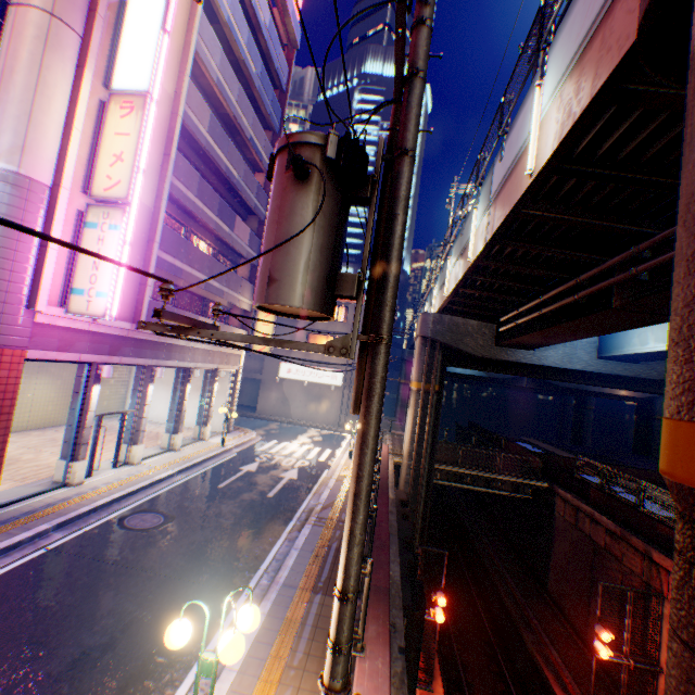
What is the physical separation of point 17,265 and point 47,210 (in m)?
1.76

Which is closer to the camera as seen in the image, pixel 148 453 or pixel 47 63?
pixel 47 63

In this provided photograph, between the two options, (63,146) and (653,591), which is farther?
(653,591)

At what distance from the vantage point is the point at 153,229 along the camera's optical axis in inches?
536

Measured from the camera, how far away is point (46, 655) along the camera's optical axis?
18.8ft

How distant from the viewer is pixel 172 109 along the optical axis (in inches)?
550

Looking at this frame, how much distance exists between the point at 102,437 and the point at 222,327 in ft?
27.1

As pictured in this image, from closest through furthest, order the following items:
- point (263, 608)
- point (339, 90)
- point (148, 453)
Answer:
point (263, 608)
point (148, 453)
point (339, 90)

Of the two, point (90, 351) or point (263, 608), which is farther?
point (90, 351)

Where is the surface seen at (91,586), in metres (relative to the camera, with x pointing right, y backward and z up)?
(-5.49, -7.46, -5.14)

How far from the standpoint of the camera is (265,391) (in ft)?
110

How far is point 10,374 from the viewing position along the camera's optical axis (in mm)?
9250

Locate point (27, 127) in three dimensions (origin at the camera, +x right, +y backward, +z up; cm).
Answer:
(-843, -916, 579)

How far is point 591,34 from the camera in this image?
507 centimetres

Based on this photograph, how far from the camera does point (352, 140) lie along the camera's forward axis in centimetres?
311

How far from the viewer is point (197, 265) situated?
55.0 ft

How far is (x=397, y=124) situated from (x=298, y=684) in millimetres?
8118

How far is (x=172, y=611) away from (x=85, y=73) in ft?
46.0

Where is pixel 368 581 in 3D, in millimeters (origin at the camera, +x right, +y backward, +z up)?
(320, -5250, -3536)

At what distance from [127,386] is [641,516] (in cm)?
2893

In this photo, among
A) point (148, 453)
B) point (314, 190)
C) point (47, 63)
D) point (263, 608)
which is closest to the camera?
point (314, 190)

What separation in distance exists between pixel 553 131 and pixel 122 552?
13.2m

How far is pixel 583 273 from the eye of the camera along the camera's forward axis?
11.1 m
